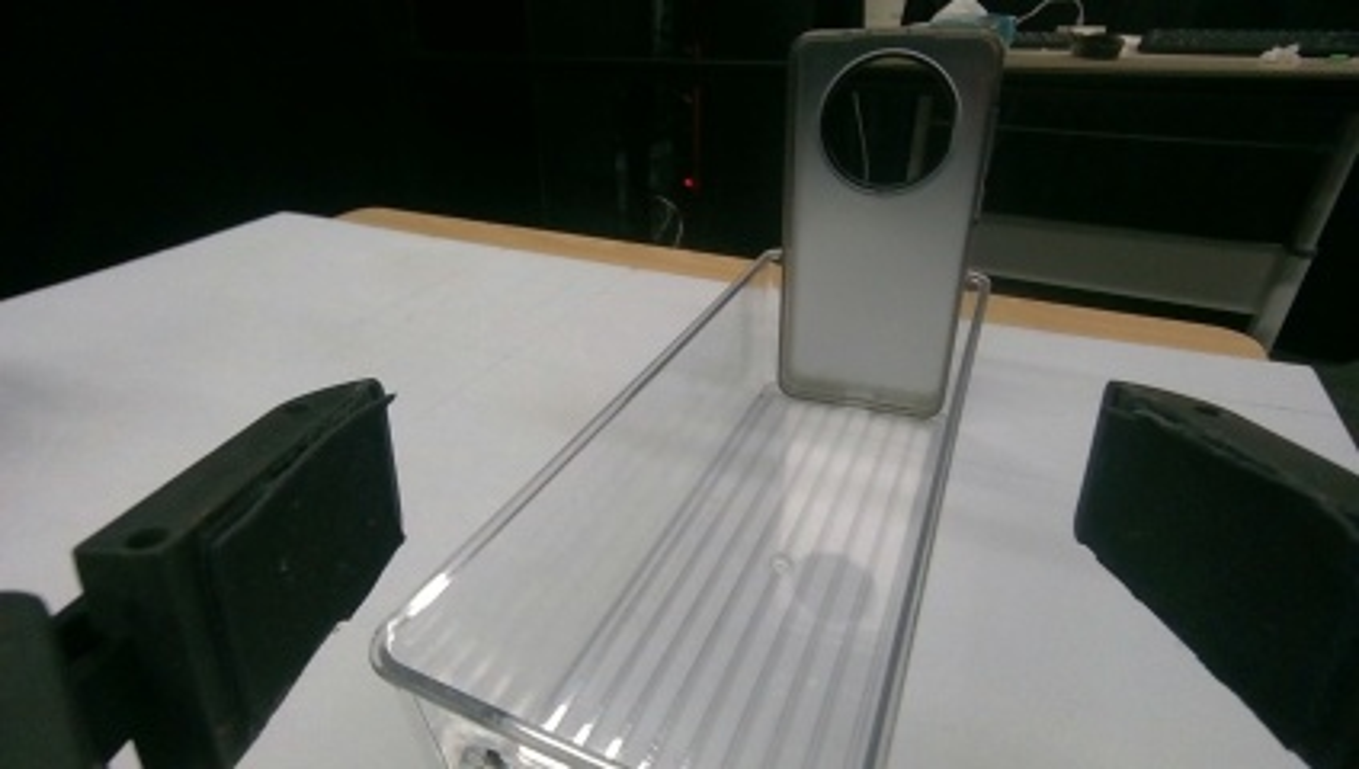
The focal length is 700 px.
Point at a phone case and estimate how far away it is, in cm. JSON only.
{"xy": [889, 219], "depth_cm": 29.5}
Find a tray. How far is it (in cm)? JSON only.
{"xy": [722, 543], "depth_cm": 26.2}
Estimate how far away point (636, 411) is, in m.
0.230
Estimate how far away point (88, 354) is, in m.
0.419
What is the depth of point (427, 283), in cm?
50.7
